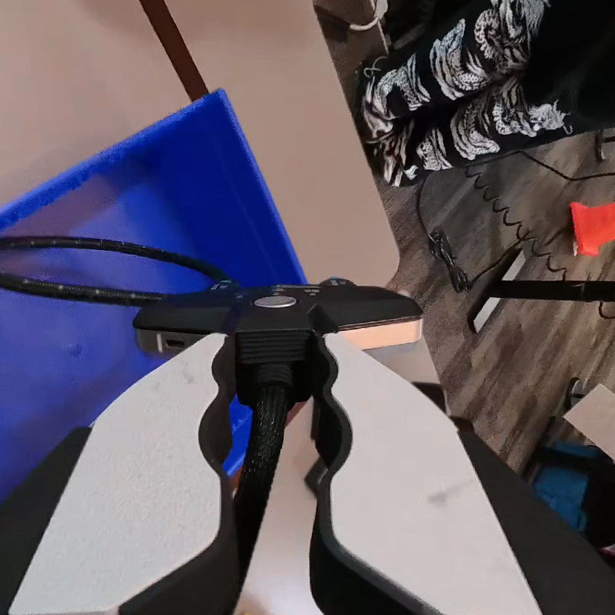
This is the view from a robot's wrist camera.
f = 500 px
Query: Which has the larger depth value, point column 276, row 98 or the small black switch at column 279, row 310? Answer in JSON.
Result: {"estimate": "point column 276, row 98"}
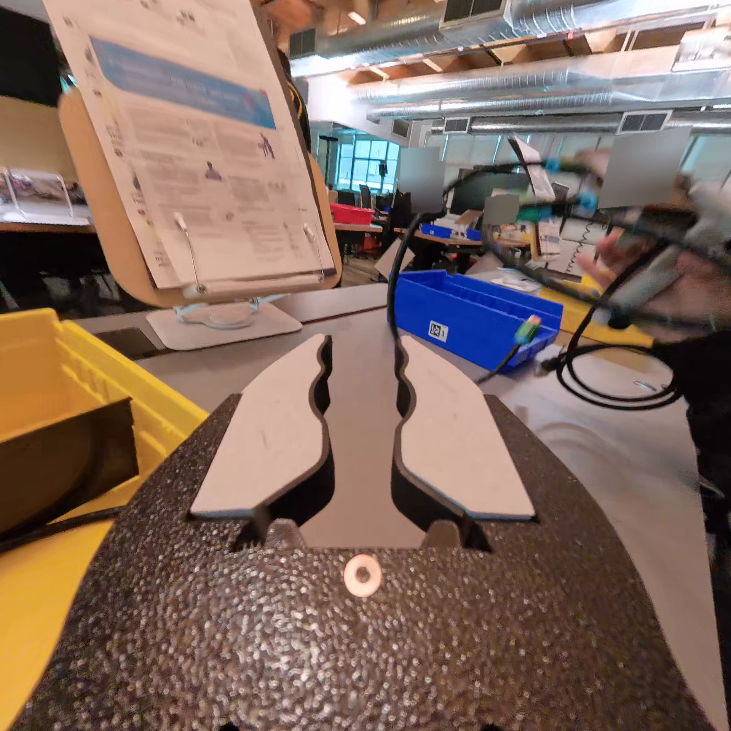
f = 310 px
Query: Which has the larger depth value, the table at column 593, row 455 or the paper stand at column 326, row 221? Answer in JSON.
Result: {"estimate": "paper stand"}
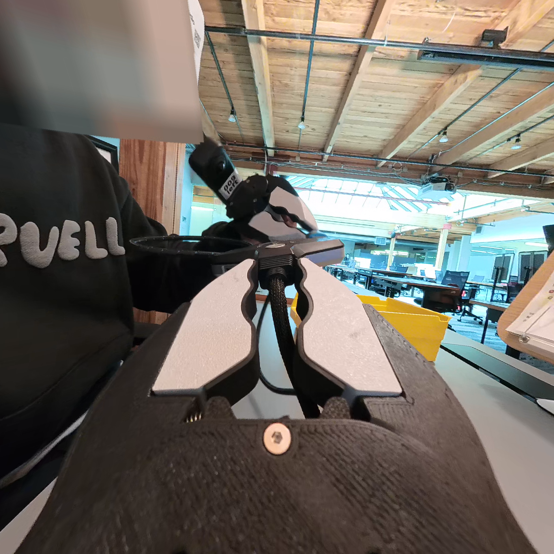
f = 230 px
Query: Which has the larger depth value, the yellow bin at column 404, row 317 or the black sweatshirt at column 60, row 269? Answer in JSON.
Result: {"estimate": "yellow bin"}
